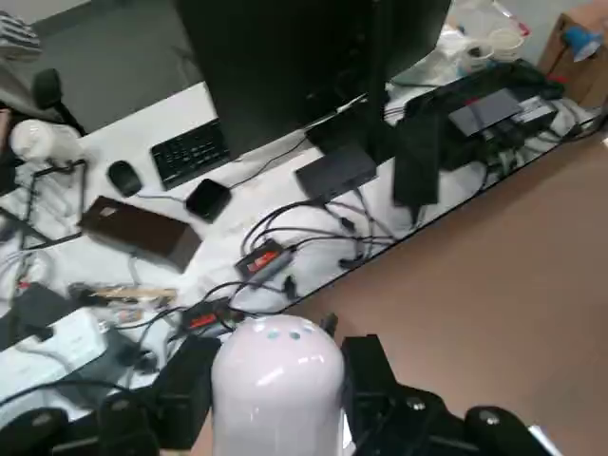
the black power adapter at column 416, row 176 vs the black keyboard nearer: the black power adapter
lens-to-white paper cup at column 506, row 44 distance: 851 mm
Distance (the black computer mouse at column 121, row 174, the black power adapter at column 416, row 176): 633 mm
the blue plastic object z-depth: 1556 mm
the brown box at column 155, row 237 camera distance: 671 mm
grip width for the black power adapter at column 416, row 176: 85 mm
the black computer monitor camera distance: 600 mm
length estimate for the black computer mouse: 84 mm
